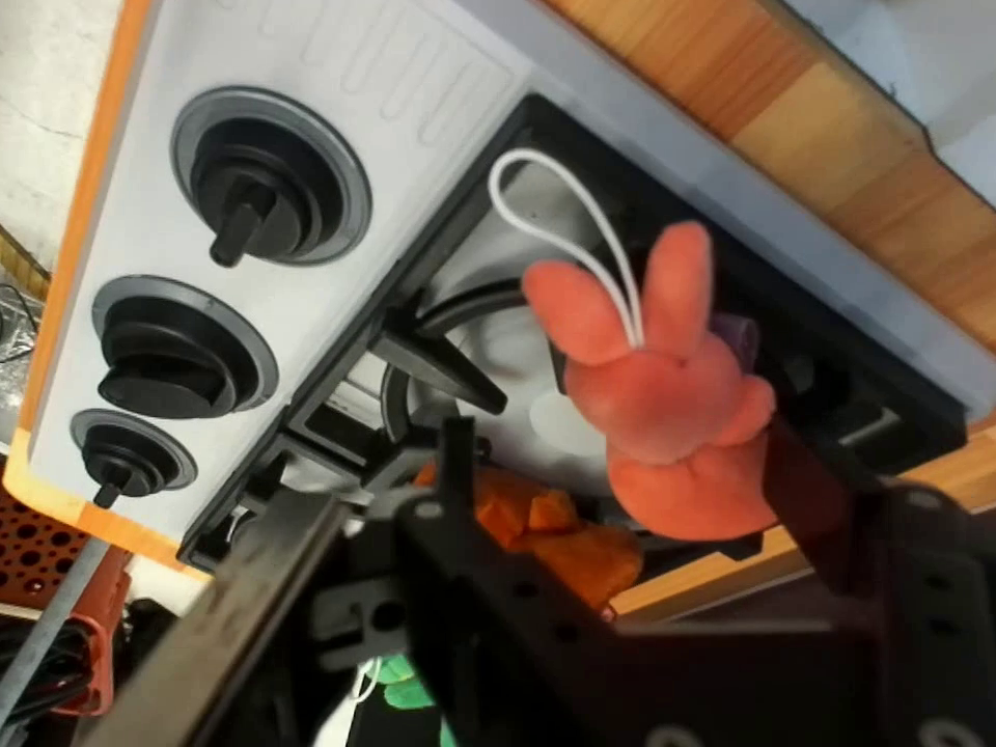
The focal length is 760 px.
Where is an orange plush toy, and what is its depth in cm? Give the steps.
Pixel: (665, 395)
Edges: (588, 421), (737, 359)
Size in the image = √((737 − 588)² + (421 − 359)²) = 161 px
Physical size ≈ 3.3 cm
Distance = focal length × physical size / size in the image = 760 × 3.3 / 161 = 15.6 cm
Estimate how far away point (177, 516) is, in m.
0.327
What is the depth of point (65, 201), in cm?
101.6
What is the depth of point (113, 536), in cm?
39.7
